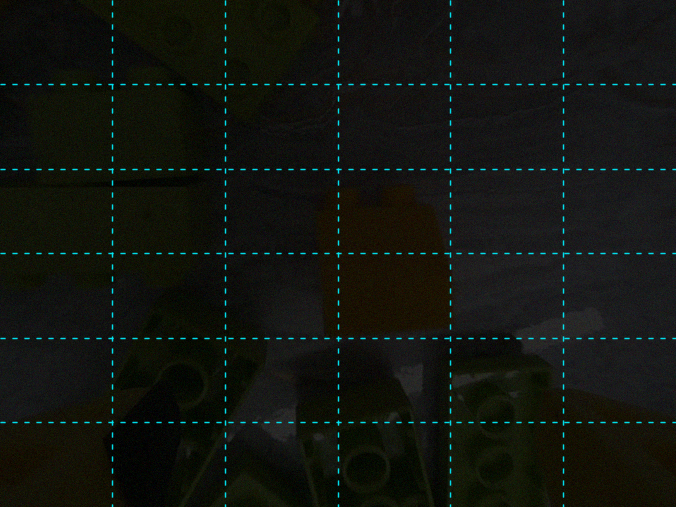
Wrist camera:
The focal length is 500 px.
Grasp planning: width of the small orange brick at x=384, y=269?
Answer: 1.2 inches
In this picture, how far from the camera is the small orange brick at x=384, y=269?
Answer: 4.7 inches
